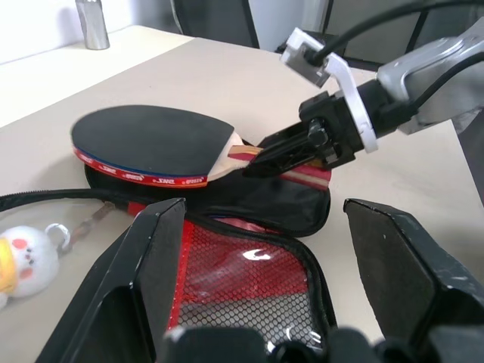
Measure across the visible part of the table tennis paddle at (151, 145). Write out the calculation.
Physical span ≈ 16.9 cm
Edges: (72, 135), (251, 158)
Span in pixels = √((251 − 72)² + (158 − 135)²) = 180 px
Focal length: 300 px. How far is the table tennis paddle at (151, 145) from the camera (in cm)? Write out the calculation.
Distance = focal length × physical span / span in pixels = 300 × 16.9 / 180 = 28.2 cm
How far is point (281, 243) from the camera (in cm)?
25.0
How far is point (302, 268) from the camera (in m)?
0.235
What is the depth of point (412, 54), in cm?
22.7
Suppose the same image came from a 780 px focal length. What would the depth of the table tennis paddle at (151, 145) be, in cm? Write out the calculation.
Distance = focal length × physical span / span in pixels = 780 × 16.9 / 180 = 73.2 cm
